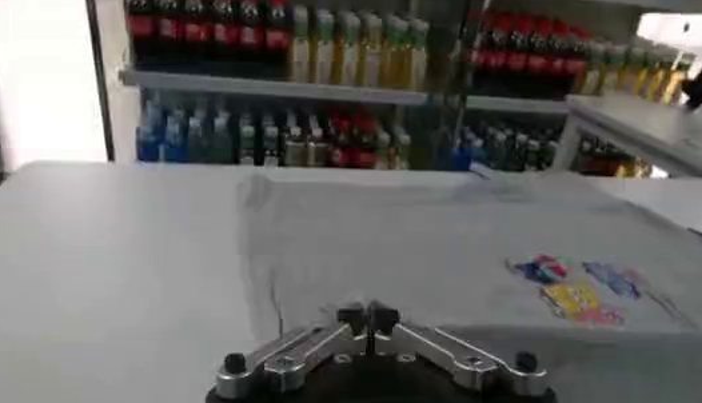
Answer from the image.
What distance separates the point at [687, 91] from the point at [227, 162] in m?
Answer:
1.47
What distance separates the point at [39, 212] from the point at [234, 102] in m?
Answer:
1.09
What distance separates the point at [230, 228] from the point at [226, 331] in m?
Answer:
0.14
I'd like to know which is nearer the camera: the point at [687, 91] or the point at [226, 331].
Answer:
point at [226, 331]
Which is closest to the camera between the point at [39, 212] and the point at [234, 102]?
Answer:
point at [39, 212]
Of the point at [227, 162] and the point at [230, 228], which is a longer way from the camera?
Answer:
point at [227, 162]
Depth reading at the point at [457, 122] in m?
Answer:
1.33
